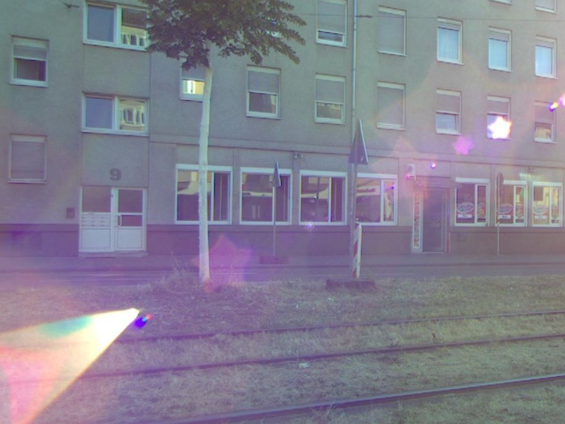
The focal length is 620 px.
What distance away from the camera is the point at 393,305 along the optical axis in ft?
29.9

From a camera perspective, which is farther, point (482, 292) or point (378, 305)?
point (482, 292)

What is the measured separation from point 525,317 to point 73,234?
1448 centimetres

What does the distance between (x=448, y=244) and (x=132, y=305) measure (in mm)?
17675

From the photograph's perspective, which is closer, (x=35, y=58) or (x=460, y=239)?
(x=35, y=58)

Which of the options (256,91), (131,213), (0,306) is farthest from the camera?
(256,91)

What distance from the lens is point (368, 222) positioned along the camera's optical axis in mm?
22653

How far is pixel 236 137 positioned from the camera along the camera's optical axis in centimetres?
2085

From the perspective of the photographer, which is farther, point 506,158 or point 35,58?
point 506,158

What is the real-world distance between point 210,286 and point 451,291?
3.99m

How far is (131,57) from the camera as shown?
64.8ft

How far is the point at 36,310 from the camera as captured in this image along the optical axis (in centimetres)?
816

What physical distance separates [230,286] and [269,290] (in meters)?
0.69

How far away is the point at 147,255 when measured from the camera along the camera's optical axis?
721 inches

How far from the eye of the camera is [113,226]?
779 inches

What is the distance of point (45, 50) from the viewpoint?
62.0 ft

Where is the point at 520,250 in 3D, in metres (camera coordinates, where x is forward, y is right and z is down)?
(23.82, 9.47, 1.47)

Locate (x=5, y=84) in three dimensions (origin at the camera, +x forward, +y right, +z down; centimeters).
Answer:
(1849, -779, -349)

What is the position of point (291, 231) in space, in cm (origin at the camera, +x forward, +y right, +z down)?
(2163, 38, 65)

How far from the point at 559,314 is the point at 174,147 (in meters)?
14.3

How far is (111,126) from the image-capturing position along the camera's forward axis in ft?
64.4

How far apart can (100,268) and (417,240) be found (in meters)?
12.7

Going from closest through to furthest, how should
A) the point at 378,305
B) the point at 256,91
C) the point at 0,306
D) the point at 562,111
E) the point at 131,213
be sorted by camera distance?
the point at 0,306 → the point at 378,305 → the point at 131,213 → the point at 256,91 → the point at 562,111
